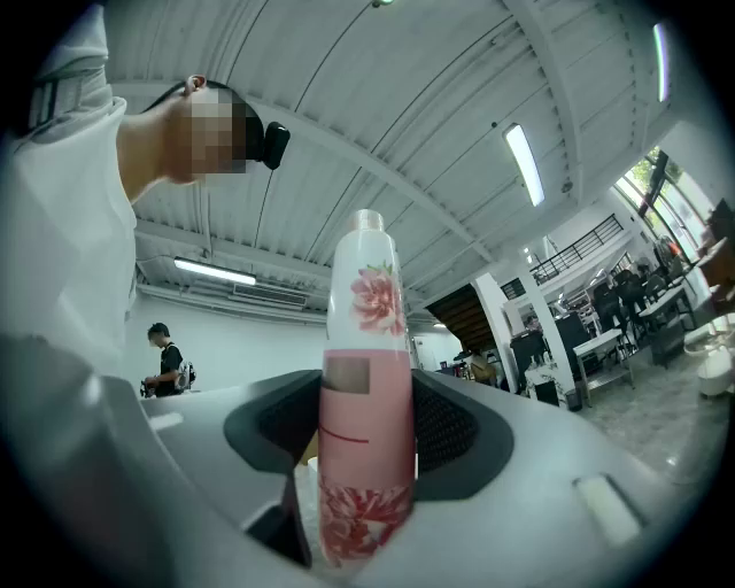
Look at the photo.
The surface at (x=218, y=286) or the surface at (x=478, y=293): which one is nearer the camera?
Should be the surface at (x=218, y=286).
The surface at (x=517, y=219) or the surface at (x=457, y=194): which one is nearer the camera?
Should be the surface at (x=457, y=194).
The surface at (x=509, y=221) or the surface at (x=403, y=192): which one is nearer the camera?
Should be the surface at (x=403, y=192).
How far does the camera sit from the surface at (x=253, y=208)? (in cm)
Close to 158 centimetres.
Distance, the surface at (x=218, y=286) to the surface at (x=403, y=192)? (in cm)
331 centimetres or so.
